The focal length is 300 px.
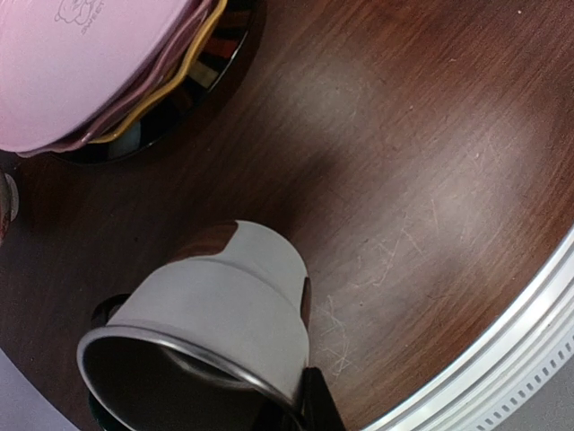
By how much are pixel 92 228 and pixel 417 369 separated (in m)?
0.287

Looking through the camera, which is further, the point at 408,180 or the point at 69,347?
the point at 69,347

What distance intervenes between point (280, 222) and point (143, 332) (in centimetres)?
13.7

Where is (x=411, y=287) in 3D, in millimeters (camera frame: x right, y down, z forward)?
(82, 44, 199)

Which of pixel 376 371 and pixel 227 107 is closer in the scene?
pixel 227 107

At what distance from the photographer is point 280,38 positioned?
17.0cm

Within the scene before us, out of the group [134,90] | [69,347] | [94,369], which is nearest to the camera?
[94,369]

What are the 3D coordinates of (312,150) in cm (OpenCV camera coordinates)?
(1.1, -4.6, 18.5)

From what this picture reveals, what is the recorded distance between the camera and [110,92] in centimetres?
10.7

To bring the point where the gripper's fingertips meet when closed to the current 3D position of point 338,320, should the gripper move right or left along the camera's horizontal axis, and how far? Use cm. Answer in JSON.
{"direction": "right", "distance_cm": 3.0}

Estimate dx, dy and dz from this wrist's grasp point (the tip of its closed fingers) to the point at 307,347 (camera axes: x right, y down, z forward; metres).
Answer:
(0.003, -0.010, 0.007)

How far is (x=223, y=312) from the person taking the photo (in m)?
0.077

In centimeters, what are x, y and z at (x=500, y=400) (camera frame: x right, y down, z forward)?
(20.1, 17.1, 21.3)

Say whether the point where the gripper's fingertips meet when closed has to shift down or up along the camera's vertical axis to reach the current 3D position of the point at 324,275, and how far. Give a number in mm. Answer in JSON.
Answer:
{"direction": "up", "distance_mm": 19}

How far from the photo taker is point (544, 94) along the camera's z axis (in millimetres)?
161

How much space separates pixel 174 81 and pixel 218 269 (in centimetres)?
10.9

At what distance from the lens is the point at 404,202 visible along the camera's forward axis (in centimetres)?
18.7

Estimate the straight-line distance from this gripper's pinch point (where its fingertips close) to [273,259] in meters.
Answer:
0.048

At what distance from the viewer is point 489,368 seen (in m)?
0.208

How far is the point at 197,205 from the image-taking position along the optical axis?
0.647 feet

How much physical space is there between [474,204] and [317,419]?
0.180 m

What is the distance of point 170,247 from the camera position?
205mm

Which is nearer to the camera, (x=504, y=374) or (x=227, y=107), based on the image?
(x=227, y=107)

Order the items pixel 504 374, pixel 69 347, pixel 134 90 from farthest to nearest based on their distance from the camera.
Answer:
1. pixel 69 347
2. pixel 504 374
3. pixel 134 90

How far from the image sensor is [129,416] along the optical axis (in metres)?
0.088

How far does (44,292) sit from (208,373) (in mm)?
241

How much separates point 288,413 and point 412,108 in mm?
180
